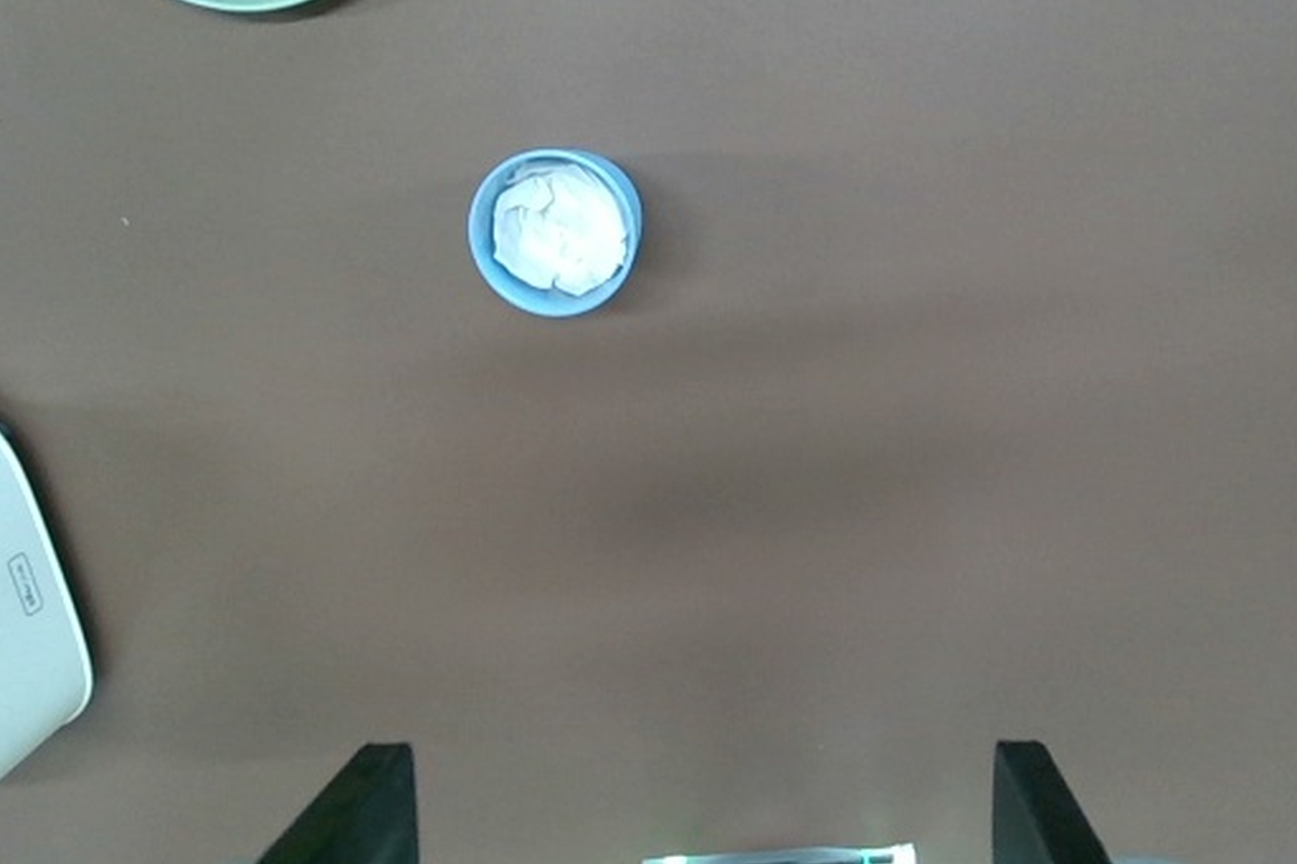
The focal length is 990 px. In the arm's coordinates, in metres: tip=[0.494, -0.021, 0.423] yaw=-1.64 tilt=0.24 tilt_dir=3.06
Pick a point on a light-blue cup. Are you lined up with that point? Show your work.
Light-blue cup: pixel (528, 297)
Where the gripper would land: (753, 258)
Offset right in the image ≈ -0.107 m
Offset up in the image ≈ 0.003 m
Image right, in the arm's axes = (cos(yaw), sin(yaw)) = (cos(-1.64), sin(-1.64)) = (-0.069, -0.998)
Image up, in the arm's axes = (-sin(yaw), cos(yaw)) = (0.998, -0.069)
Move = offset right · image right + offset up · image up = -0.107 · (-0.069, -0.998) + 0.003 · (0.998, -0.069) = (0.010, 0.107) m
Target = tip + move = (0.494, -0.021) + (0.010, 0.107) = (0.504, 0.086) m
Length of the move = √(0.010² + 0.107²) = 0.107 m
Lined up (within 0.02 m)? 0.107 ≥ 0.02, so no
